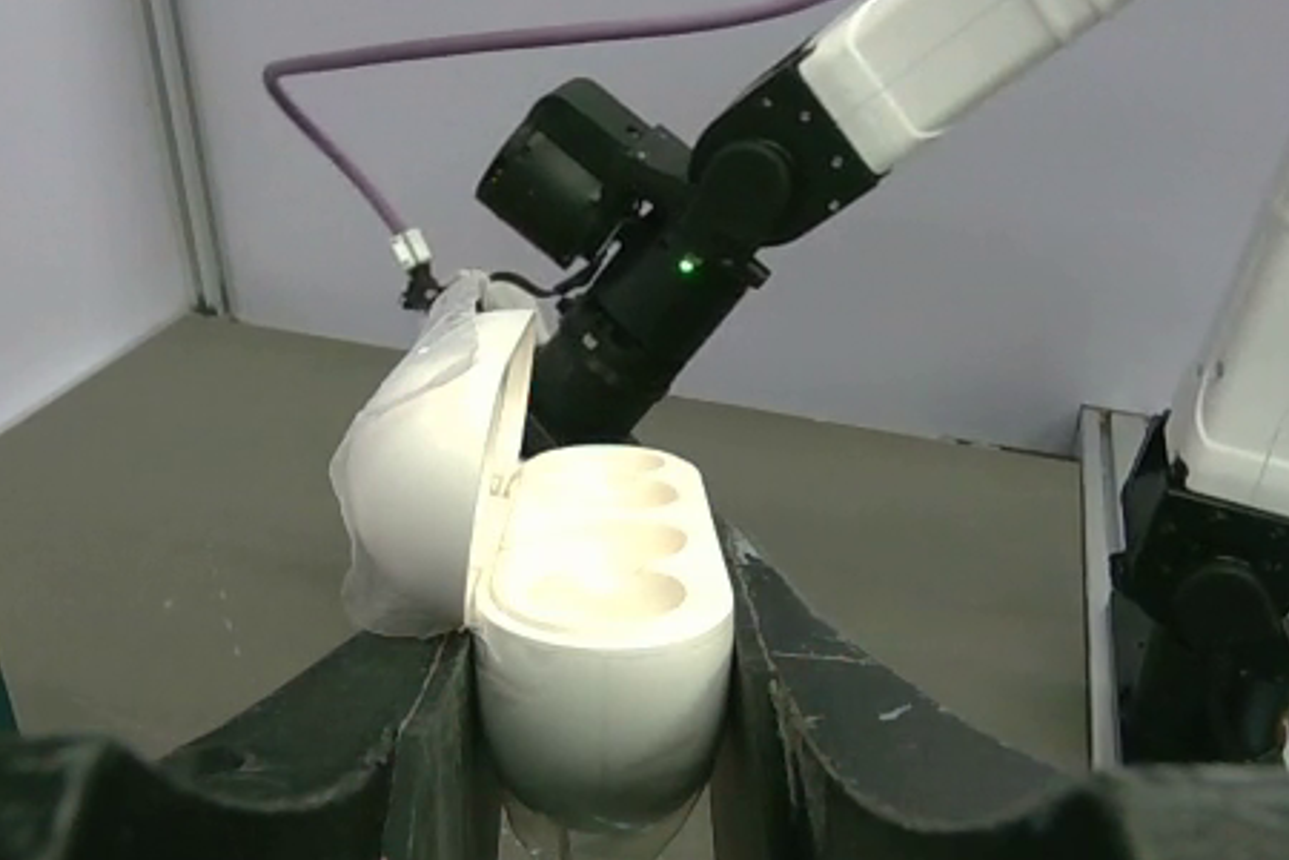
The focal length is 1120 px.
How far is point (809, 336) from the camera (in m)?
0.834
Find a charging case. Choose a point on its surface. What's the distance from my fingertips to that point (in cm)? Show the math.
Where the fingertips would meet: at (606, 550), depth: about 14.9 cm
Charging case: at (574, 554), depth: about 11.4 cm
Forward = object depth - fingertip depth = 11.4 - 14.9 = -3.5 cm
Right of the fingertips: about -0.3 cm
Down from the fingertips: about -0.4 cm
Total distance = sqrt(forward^2 + right^2 + down^2) = sqrt((-3.5)^2 + (-0.3)^2 + (-0.4)^2) = 3.5 cm
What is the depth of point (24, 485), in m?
0.718
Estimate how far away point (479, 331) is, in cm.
12.8
